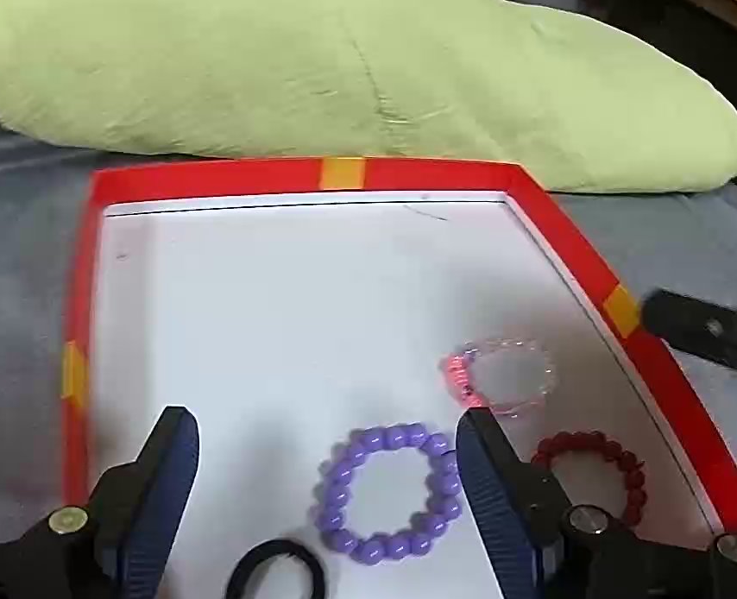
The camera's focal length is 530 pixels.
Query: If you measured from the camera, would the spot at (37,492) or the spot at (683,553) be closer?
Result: The spot at (683,553)
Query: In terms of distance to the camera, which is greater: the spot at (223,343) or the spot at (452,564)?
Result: The spot at (223,343)
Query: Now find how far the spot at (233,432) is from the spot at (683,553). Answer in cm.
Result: 16.6 cm
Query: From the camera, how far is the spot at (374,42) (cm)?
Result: 29.3 cm
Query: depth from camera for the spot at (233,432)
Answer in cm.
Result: 19.8 cm
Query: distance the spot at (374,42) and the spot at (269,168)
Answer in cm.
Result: 10.2 cm
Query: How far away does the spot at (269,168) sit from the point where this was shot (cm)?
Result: 28.5 cm
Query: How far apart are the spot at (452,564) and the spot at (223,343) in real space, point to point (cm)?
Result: 13.3 cm
